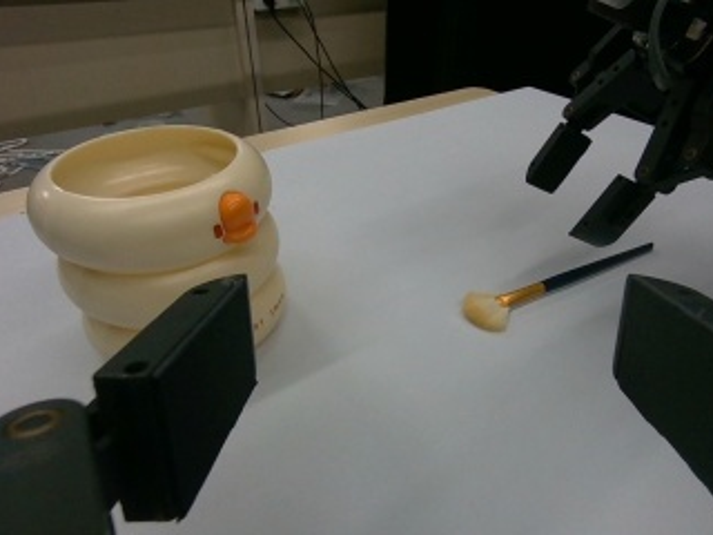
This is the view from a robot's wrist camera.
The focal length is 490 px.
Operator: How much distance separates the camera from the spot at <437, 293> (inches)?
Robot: 12 in
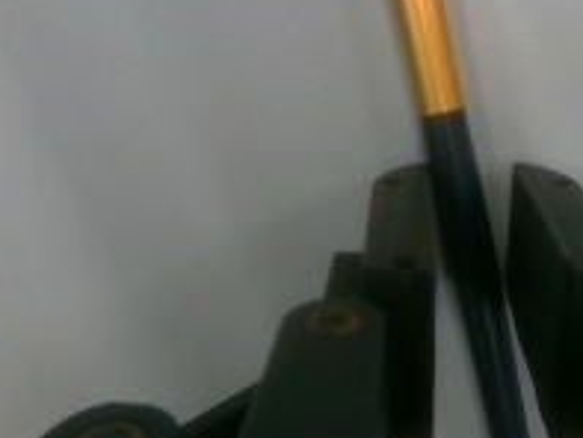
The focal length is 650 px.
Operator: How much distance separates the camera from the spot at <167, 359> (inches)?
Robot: 5 in
